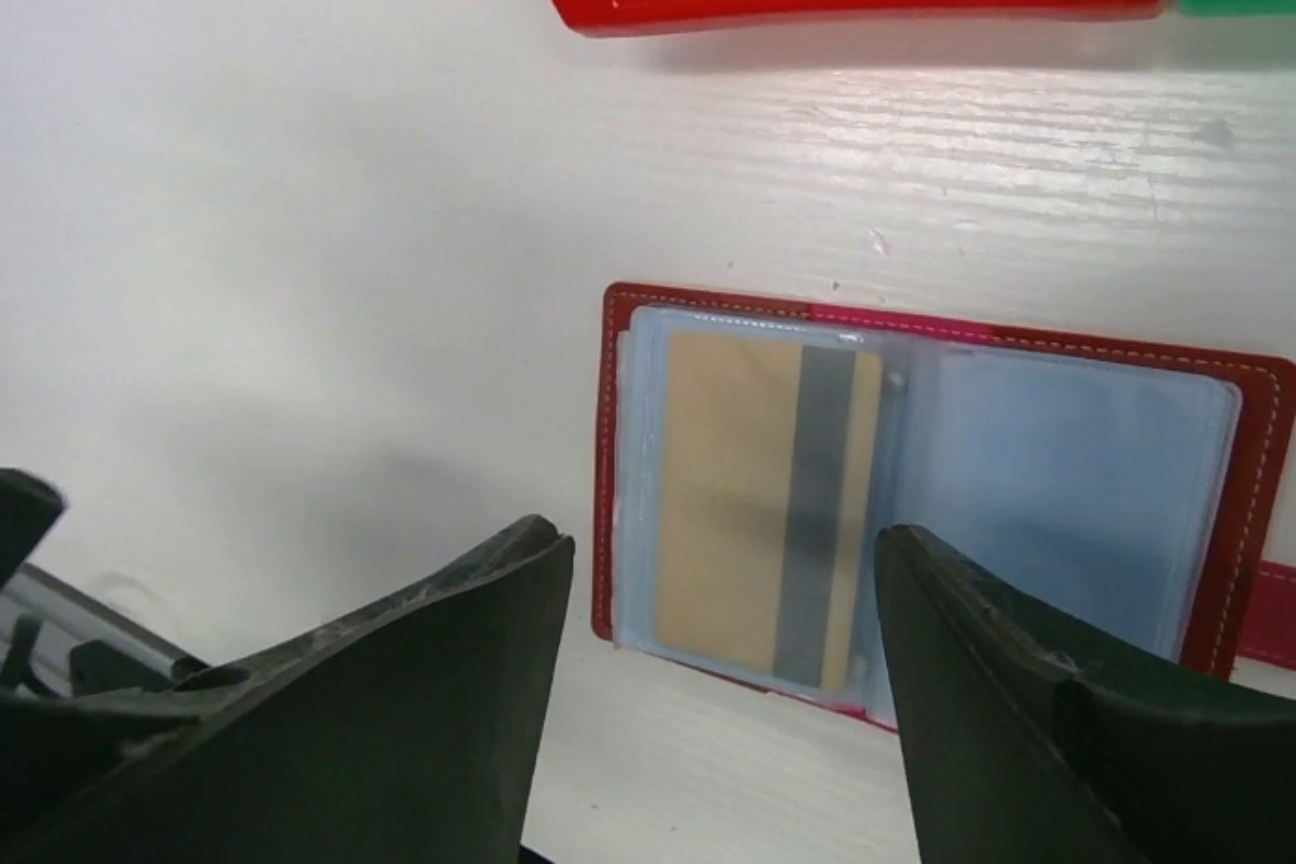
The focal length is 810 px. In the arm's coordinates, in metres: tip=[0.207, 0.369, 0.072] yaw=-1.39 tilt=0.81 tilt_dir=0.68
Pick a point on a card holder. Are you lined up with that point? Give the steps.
Card holder: at (810, 423)
Spot straight below the gripper: (818, 482)
Offset right in the image ≈ -0.002 m
Offset up in the image ≈ 0.015 m
Image right, in the arm's axes = (cos(yaw), sin(yaw)) = (cos(-1.39), sin(-1.39)) = (0.180, -0.984)
Image up, in the arm's axes = (-sin(yaw), cos(yaw)) = (0.984, 0.180)
Move = offset right · image right + offset up · image up = -0.002 · (0.180, -0.984) + 0.015 · (0.984, 0.180) = (0.014, 0.005) m
New position = tip + move = (0.207, 0.369) + (0.014, 0.005) = (0.221, 0.374) m
Length of the move = √(0.014² + 0.005²) = 0.015 m
Lined up (within 0.02 m)? 0.015 < 0.02, so yes
